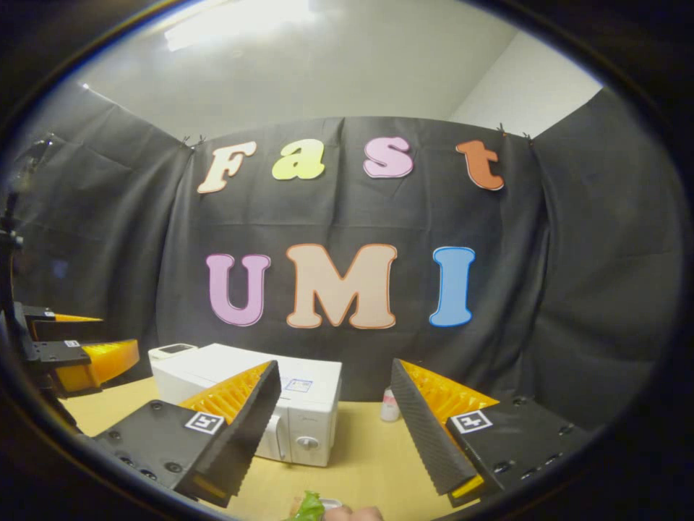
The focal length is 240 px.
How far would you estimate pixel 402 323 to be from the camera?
719 millimetres

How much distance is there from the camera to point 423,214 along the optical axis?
74.5 centimetres

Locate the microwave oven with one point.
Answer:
(280,405)

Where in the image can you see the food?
(311, 507)

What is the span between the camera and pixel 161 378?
35.8 centimetres

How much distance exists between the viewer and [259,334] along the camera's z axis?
2.492 feet

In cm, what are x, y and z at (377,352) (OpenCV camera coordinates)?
(10.2, 34.5, 71.6)

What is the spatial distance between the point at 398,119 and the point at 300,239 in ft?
2.37

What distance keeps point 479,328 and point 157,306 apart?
4.544 ft

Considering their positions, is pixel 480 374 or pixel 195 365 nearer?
pixel 195 365

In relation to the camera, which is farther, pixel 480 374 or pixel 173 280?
pixel 173 280

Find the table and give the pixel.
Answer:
(352, 463)

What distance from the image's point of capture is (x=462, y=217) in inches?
28.61

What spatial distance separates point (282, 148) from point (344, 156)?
0.28 meters

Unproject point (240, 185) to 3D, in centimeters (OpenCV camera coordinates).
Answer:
(-44.0, -35.6, 84.9)

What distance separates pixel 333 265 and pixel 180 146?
1134 millimetres

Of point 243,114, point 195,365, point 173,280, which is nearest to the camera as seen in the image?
point 195,365

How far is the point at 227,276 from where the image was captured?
0.80 metres

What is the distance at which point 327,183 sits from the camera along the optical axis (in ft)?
2.63

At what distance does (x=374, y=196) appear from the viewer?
773mm
